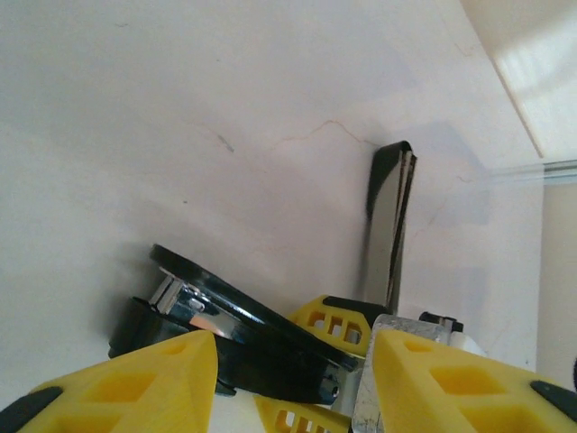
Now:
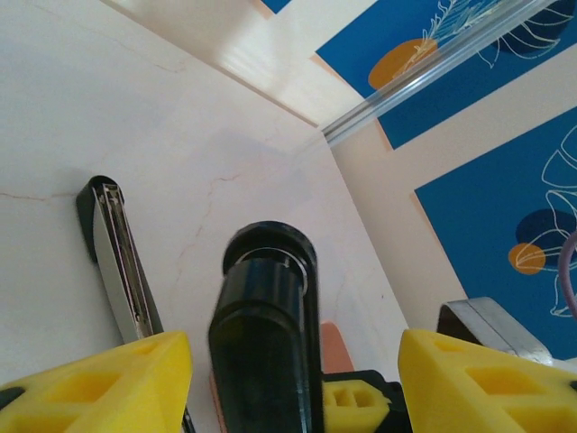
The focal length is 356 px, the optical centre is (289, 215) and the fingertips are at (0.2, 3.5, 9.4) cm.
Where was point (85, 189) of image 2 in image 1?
[391, 147]
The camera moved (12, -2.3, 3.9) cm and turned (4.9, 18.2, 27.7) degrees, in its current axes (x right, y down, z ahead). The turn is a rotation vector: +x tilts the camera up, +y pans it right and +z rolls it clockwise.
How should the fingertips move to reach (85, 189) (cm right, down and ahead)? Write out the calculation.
Same point in image 1: (391, 147)
Lens distortion: small
With the camera's turn undone = (391, 147) rotated by (-4.9, -18.2, -27.7) degrees = (245, 167)
Shift in x = 245 - 85 = 160 px
Pixels from centre = 245 - 289 = -44 px
Depth = (focal length · move right - pixels from centre · move ahead) / shift = (356 · 12 - (-44) · 3.9) / 160 = (4272 - (-171.6)) / 160 = 4443.6 / 160 = 27.8 cm
Right of the camera ≈ -16.1 cm
Down from the camera ≈ -2.1 cm
Offset = (right, down, depth) - fingertips = (-16.1, -2.1, 27.8) - (0.2, 3.5, 9.4) = (-16.3, -5.6, 18.4) cm
Would closing now pinch that exact spot? no
